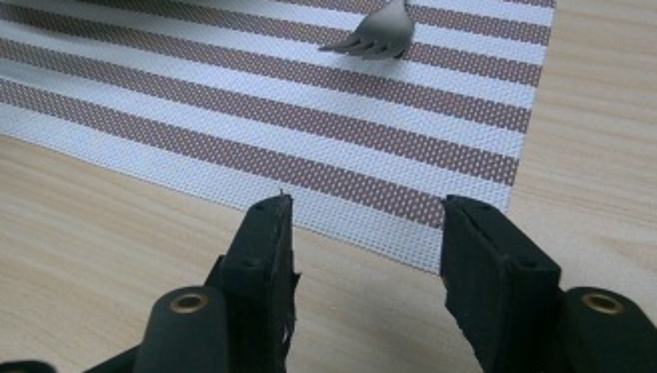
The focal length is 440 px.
Tell me which of pixel (405, 99) and pixel (397, 223) sits nearer to the lens. -> Pixel (397, 223)
Quick one: depth of pixel (411, 325)? -> 12.6 cm
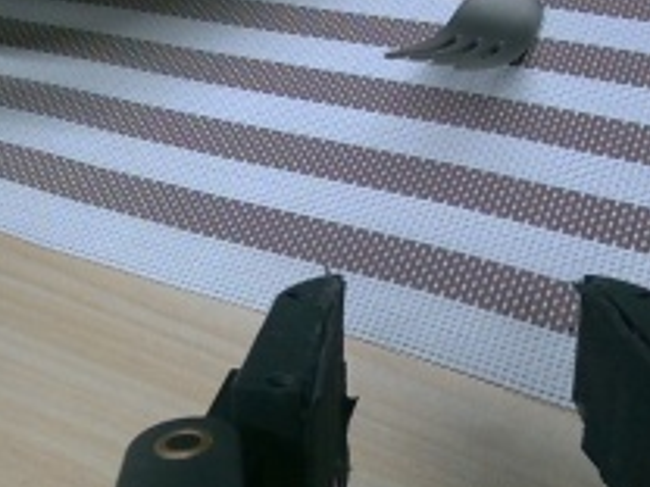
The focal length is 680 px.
Tell me which of pixel (198, 307) and pixel (67, 79) sits nearer to the lens. -> Pixel (198, 307)
Quick one: depth of pixel (264, 276)? -> 15.7 cm
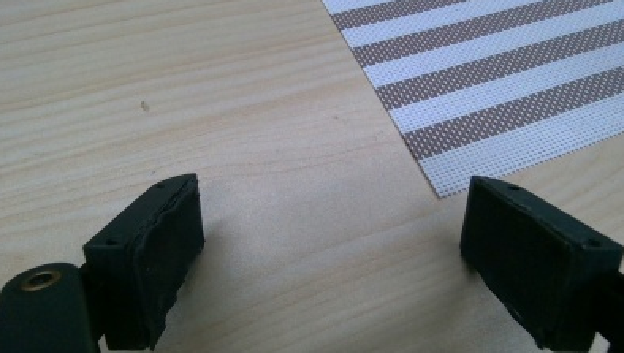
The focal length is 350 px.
Tell me which of pixel (206, 157) and pixel (396, 34) sits nearer to the lens. -> Pixel (206, 157)
Quick one: depth of pixel (506, 37)? -> 14.8 cm
